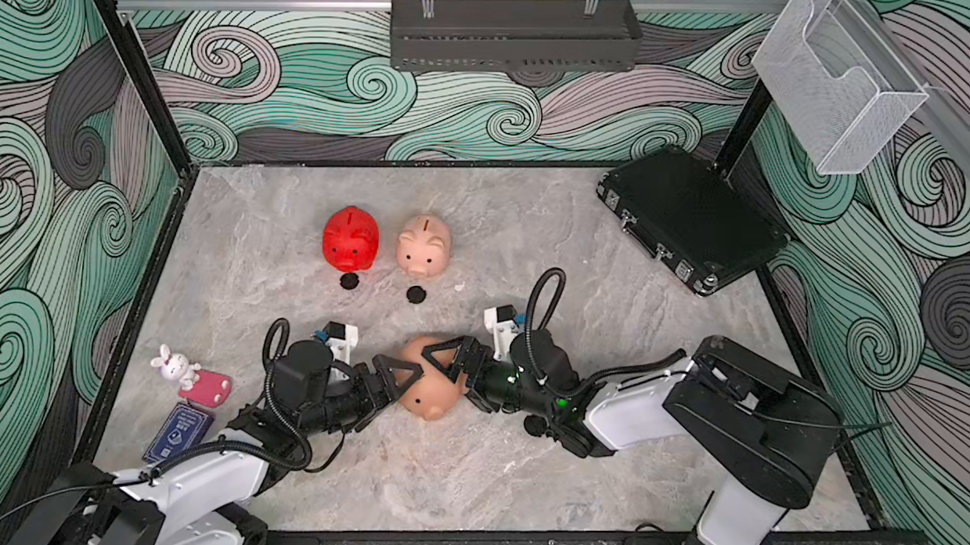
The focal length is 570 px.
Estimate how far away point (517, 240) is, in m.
1.10
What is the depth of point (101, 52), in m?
0.98
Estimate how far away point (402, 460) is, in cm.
84.3
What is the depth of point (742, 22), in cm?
102.4
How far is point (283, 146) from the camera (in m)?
1.25
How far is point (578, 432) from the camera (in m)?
0.68
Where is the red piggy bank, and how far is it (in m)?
(351, 238), 0.994 m
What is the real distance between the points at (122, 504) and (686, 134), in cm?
118.4
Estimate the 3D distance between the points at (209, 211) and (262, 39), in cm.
36.2
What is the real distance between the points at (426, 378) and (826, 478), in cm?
59.9
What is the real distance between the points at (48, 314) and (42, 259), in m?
0.08
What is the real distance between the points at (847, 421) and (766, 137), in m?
0.54
